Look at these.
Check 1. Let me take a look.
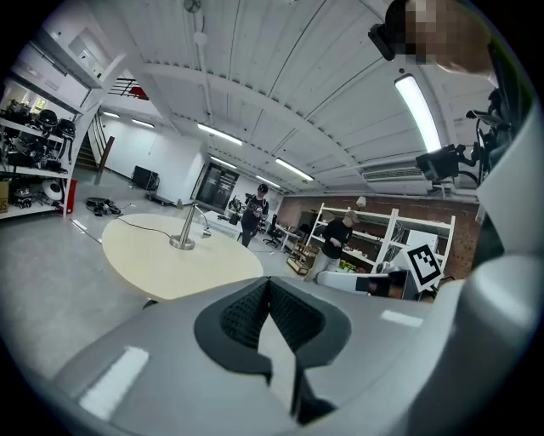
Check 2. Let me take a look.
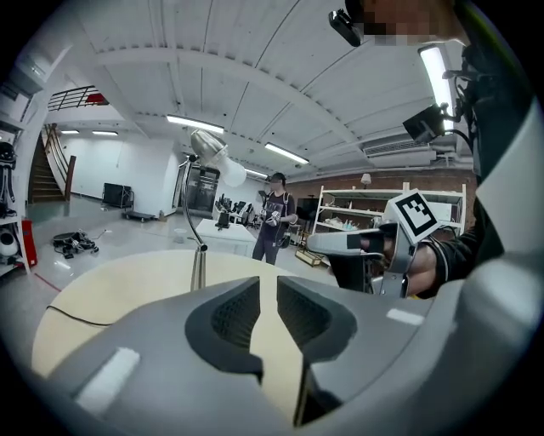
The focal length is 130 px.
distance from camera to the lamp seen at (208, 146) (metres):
0.2
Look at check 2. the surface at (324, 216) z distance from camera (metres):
3.7
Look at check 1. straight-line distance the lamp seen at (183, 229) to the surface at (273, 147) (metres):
3.6
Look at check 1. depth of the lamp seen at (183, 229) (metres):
0.7
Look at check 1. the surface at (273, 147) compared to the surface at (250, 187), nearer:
surface at (273, 147)
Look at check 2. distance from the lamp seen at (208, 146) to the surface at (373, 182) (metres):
3.7
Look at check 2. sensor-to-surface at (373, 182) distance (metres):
2.6
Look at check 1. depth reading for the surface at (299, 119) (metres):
1.9
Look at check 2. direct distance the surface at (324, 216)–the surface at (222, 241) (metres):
3.3
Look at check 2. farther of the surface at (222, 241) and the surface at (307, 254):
surface at (307, 254)
